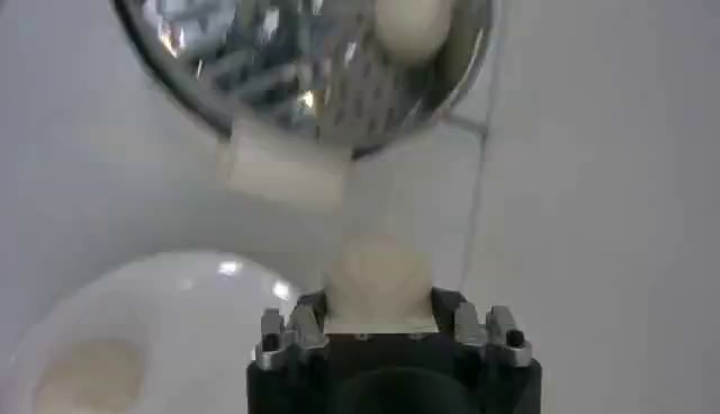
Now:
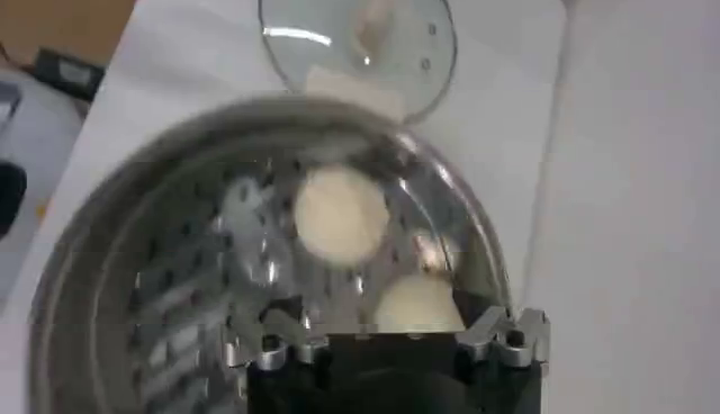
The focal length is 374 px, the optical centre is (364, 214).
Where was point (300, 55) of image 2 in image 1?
out of view
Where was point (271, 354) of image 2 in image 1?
on the gripper
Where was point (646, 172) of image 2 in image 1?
out of view
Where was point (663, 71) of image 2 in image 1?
out of view
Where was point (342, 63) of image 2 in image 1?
out of view
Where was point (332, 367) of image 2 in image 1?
on the gripper
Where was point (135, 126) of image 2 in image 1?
out of view
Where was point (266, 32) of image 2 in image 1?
out of view
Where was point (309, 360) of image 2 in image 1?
on the gripper
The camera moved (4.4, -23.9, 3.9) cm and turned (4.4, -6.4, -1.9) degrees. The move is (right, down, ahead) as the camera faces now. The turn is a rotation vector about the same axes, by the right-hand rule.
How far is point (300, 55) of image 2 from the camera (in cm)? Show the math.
Match in image 1: out of view, so can't triangulate
Estimated depth ≈ 46.1 cm
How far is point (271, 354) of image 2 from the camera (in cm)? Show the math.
Match in image 1: it moves with the camera, so can't triangulate
Estimated depth ≈ 11.6 cm
